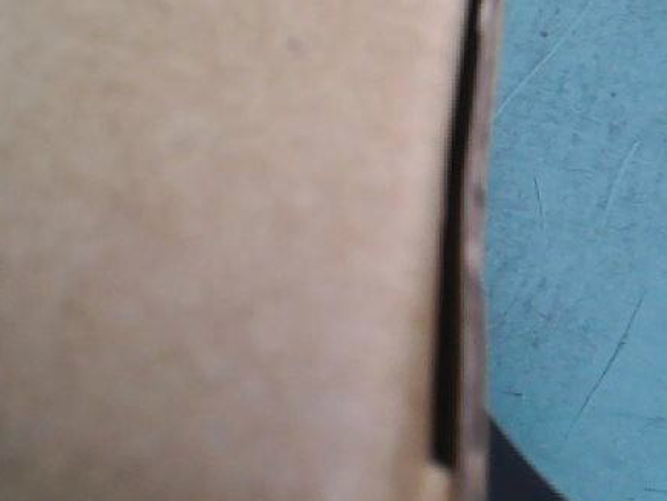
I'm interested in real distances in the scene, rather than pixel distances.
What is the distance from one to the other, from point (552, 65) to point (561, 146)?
29 mm

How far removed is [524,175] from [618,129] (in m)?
0.036

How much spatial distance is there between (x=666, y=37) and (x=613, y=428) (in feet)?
0.432

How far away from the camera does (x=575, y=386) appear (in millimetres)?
239

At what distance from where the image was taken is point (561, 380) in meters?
0.239

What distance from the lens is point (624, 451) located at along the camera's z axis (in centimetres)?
23.6

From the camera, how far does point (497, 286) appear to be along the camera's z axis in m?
0.244

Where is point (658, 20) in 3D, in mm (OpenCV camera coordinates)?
(112, -79, 252)

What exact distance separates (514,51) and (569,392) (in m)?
0.115

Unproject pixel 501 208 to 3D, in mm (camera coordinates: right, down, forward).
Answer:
(56, -14, 247)

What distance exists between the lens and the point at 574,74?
251 mm

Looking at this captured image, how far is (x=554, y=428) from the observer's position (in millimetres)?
238

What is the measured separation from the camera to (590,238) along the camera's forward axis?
0.244 m

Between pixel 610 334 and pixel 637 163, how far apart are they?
0.188 ft

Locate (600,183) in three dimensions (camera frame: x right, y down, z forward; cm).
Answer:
(8.8, -2.2, 24.6)

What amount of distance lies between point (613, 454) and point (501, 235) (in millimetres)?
76

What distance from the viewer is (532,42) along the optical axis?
0.254 metres

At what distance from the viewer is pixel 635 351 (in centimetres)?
23.9
